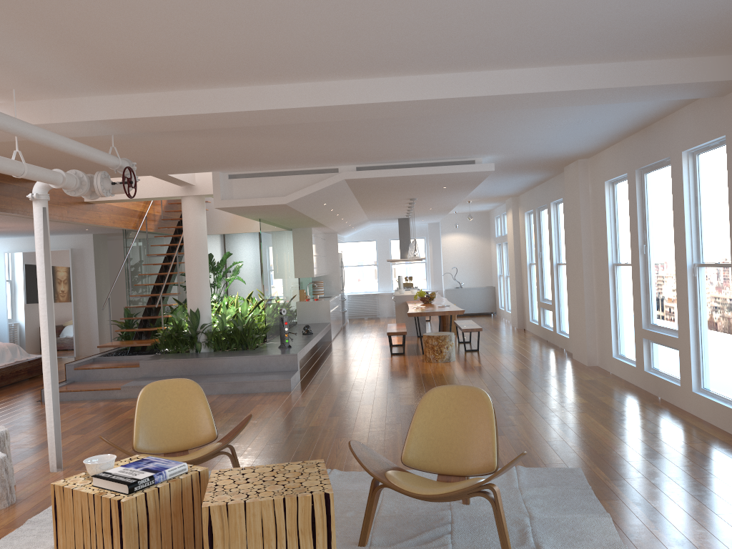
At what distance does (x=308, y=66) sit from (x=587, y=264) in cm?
542

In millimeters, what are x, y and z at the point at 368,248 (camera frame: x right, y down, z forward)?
(70, -730, 17735)

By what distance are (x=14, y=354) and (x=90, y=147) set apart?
6.47 meters

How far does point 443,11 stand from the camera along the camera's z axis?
335 cm

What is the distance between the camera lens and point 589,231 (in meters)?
8.27

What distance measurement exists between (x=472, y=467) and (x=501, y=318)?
12.3 meters

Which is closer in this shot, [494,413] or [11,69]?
[494,413]

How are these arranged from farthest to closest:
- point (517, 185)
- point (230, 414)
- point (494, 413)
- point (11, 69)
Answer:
point (517, 185)
point (230, 414)
point (11, 69)
point (494, 413)

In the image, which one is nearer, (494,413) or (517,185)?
(494,413)

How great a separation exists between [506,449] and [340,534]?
187 cm

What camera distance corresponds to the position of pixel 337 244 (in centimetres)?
1503

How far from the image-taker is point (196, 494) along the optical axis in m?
3.07

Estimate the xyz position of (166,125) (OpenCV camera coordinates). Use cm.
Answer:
(-153, -114, 486)

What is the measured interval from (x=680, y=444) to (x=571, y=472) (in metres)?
1.12

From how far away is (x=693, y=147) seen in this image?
5.39m

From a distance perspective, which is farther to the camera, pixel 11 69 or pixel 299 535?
pixel 11 69

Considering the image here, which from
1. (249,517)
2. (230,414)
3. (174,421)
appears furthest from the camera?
(230,414)

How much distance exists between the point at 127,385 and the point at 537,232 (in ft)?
24.0

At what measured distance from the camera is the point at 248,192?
25.8 feet

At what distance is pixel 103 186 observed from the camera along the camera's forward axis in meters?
5.17

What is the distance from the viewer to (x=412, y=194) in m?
9.83

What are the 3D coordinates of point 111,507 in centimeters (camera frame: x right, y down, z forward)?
(-111, 102, 277)

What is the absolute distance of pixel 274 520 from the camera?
266 centimetres
